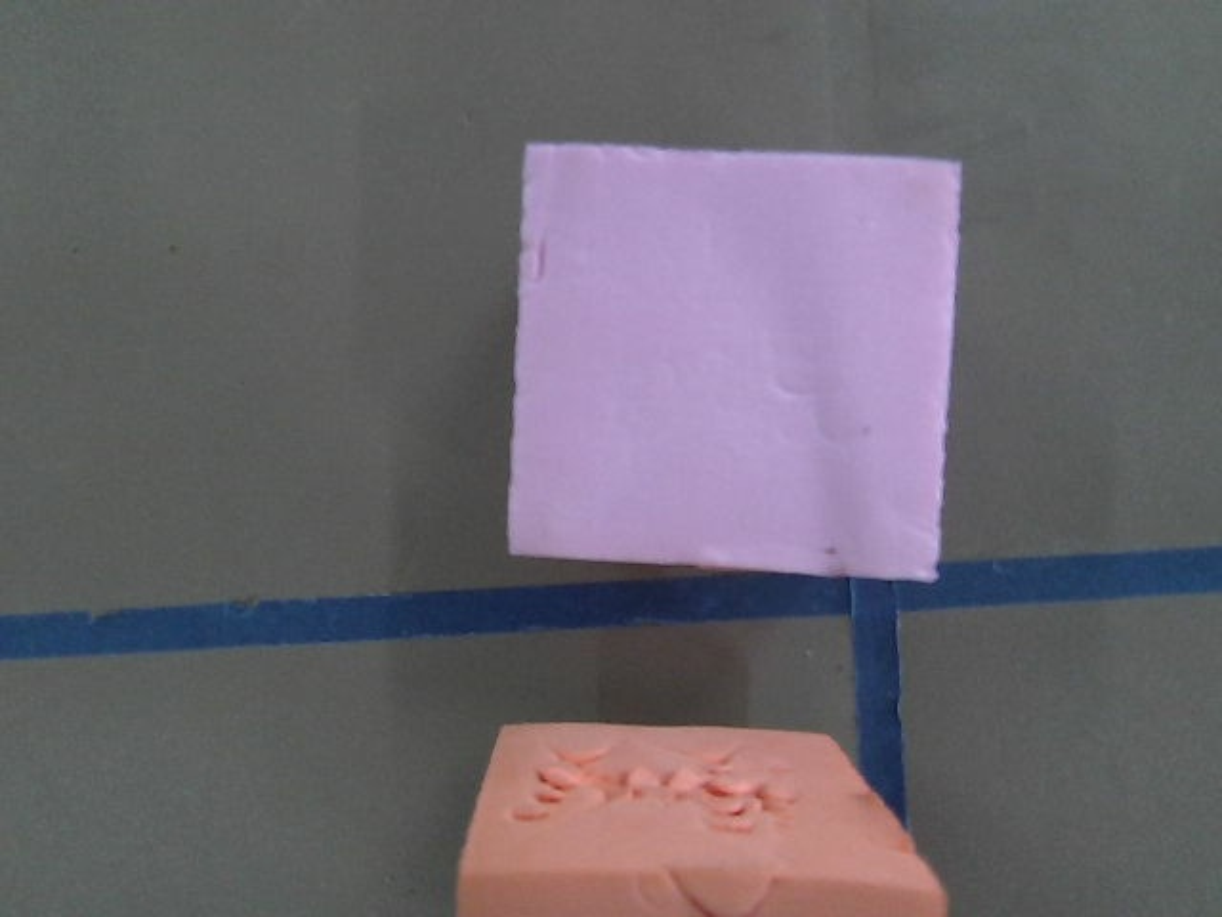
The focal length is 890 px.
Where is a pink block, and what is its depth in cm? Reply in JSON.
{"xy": [736, 316], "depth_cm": 12.5}
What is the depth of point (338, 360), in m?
0.186
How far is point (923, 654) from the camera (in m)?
0.186
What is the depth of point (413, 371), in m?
0.185
